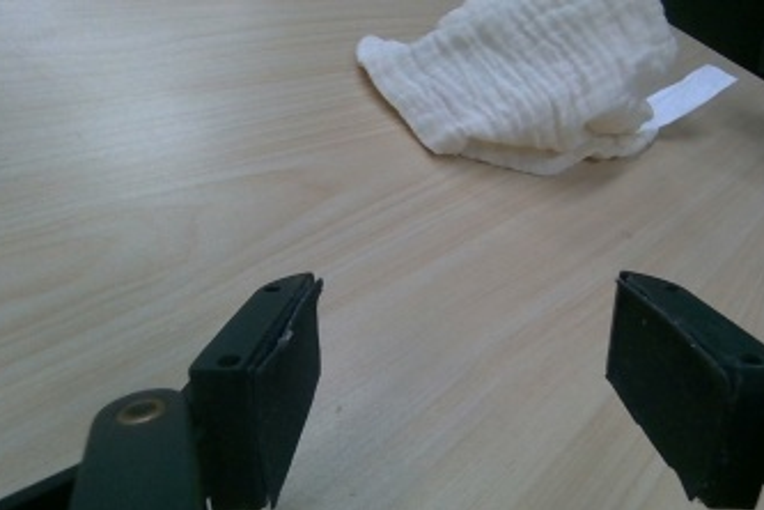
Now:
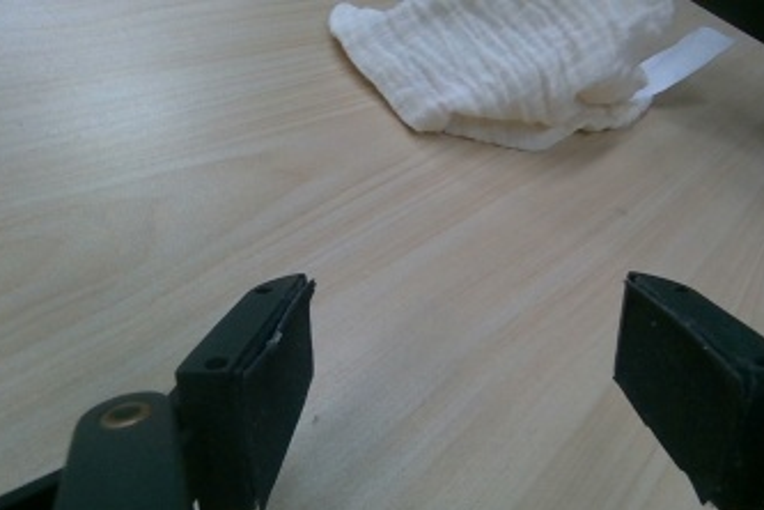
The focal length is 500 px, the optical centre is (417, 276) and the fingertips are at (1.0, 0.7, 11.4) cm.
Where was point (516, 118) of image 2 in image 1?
[528, 144]
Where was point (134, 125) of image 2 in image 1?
[179, 139]
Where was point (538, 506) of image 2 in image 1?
[542, 499]
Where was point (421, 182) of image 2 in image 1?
[438, 200]
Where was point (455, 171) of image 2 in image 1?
[470, 191]
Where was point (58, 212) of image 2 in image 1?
[111, 215]
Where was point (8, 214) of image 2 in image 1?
[68, 215]
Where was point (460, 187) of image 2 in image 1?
[474, 206]
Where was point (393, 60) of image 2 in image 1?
[415, 88]
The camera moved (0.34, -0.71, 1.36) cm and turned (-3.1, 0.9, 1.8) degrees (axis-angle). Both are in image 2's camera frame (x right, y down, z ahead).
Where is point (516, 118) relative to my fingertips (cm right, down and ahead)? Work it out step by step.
In image 1: (528, 144)
Lens distortion: small
With the camera's turn undone = (528, 144) rotated by (3.1, -0.9, -1.8) degrees = (517, 112)
Disparity in y = 112 − 118 = -6 px, too small to triangulate
Estimated depth ≈ 24.6 cm
Right of the camera = (x − centre x) × depth ÷ focal length = (516 − 417) × 24.6 ÷ 500 = 4.9 cm
Down from the camera = (y − centre y) × depth ÷ focal length = (118 − 276) × 24.6 ÷ 500 = -7.8 cm
Offset = (right, down, depth) − fingertips = (4.9, -7.8, 24.6) − (1.0, 0.7, 11.4) = (3.9, -8.5, 13.2) cm
Between the fingers? no
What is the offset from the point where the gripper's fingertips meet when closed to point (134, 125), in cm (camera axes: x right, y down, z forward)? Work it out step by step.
In image 1: (179, 139)
Lens distortion: small
With the camera's turn undone = (179, 139) rotated by (3.1, -0.9, -1.8) degrees = (161, 116)
Disparity in x = 161 − 134 = 27 px
Pixels from centre = 161 − 417 = -256 px
Depth = (focal length × move right − pixels from centre × move ahead) ÷ disparity = (500 × 0.34 − (-256) × 1.36) ÷ 27 = (170 − (-348.16)) ÷ 27 = 518.16 ÷ 27 = 19.2 cm
Right of the camera ≈ -11.0 cm
Down from the camera ≈ -5.9 cm
Offset = (right, down, depth) − fingertips = (-11.0, -5.9, 19.2) − (1.0, 0.7, 11.4) = (-12.0, -6.6, 7.8) cm
Between the fingers? no
